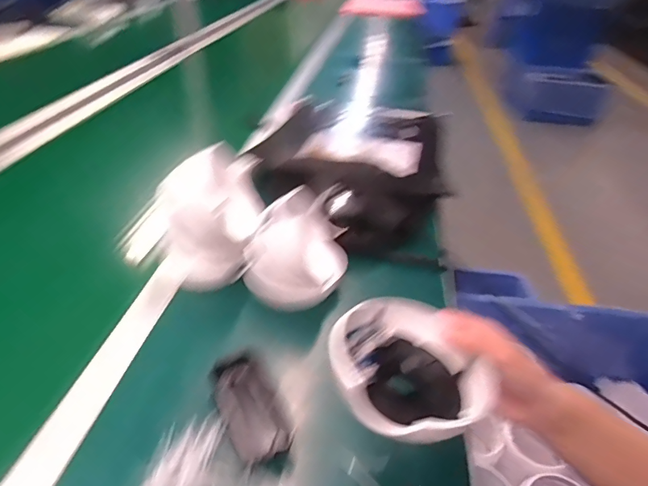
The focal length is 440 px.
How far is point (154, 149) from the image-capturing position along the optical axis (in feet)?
5.80

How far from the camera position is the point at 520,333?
84.5cm

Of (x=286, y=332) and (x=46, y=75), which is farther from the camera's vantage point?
(x=46, y=75)

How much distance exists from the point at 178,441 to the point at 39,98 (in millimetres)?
1718

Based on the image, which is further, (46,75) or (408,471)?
(46,75)

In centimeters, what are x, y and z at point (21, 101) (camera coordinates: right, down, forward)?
(-110.3, -51.6, 161.2)

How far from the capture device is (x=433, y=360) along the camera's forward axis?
14.43 inches

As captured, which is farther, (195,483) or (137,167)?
(137,167)

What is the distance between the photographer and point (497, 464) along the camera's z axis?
0.67 meters

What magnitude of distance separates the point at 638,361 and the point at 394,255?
0.58 meters

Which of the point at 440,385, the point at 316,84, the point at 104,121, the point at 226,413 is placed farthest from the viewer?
the point at 104,121

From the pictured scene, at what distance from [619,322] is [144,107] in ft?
5.34

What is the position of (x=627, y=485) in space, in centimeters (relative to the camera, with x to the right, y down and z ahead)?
(23.9, 19.1, 34.8)

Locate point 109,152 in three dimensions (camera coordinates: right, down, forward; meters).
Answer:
(-0.819, -0.347, 1.691)

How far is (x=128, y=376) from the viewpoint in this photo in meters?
0.49

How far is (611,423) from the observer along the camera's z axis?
0.34 meters

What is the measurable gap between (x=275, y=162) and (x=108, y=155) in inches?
38.21

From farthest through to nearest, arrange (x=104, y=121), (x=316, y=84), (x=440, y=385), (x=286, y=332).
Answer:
(x=104, y=121) → (x=316, y=84) → (x=286, y=332) → (x=440, y=385)

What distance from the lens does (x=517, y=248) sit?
153.5 cm

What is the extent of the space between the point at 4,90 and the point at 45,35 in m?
0.25

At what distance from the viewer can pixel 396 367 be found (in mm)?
348

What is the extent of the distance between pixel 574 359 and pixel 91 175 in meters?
1.68

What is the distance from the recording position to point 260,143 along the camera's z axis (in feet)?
3.38
